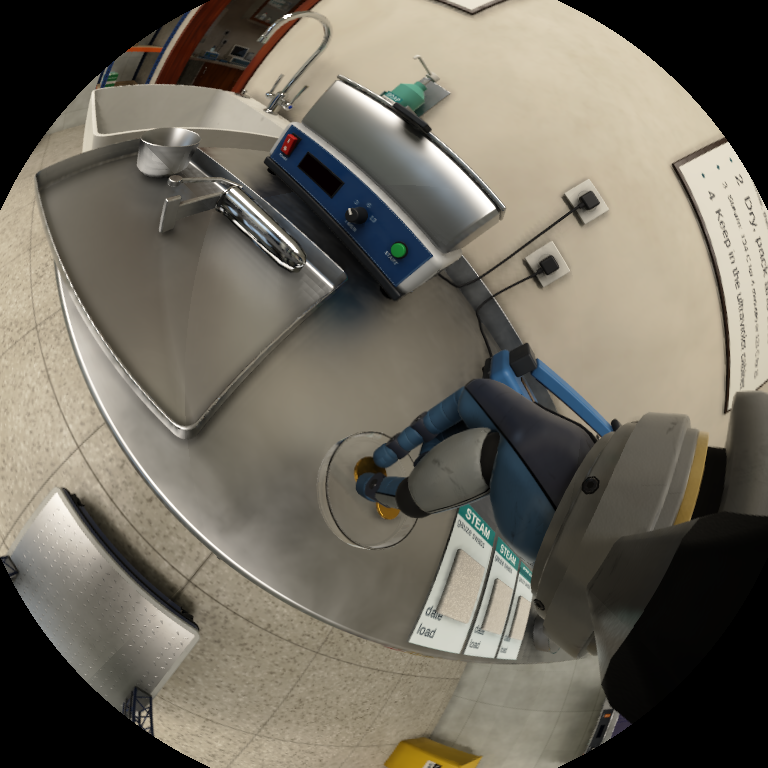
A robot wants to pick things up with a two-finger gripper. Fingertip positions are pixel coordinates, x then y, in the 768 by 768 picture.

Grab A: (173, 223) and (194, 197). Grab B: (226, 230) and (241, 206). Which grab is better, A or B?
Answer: B

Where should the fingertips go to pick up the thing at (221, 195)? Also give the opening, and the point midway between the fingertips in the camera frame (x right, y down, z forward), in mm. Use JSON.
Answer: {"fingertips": [[147, 222], [187, 232]], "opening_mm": 41, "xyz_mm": [-173, -125, 122]}

